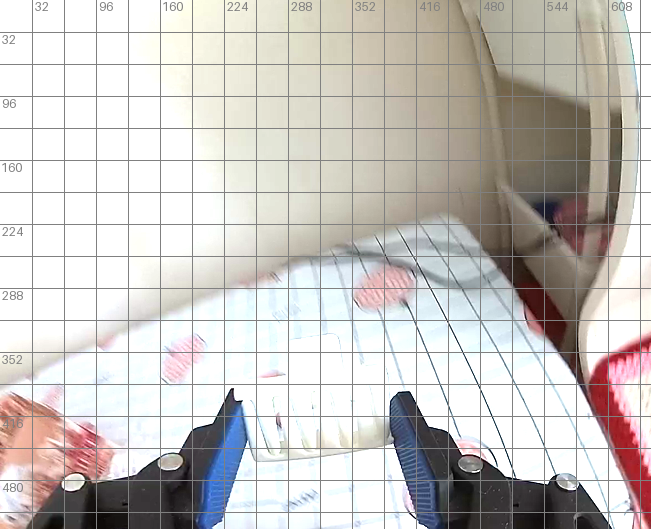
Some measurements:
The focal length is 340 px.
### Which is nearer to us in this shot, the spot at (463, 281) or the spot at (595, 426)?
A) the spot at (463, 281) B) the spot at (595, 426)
B

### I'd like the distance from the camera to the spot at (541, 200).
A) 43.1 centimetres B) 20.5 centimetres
A

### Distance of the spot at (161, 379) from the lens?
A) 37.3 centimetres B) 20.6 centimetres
A

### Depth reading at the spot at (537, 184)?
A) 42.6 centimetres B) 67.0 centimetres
A

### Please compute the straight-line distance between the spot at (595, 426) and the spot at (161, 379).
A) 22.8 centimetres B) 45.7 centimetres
B

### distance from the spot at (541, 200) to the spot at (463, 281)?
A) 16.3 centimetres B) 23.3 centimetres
B

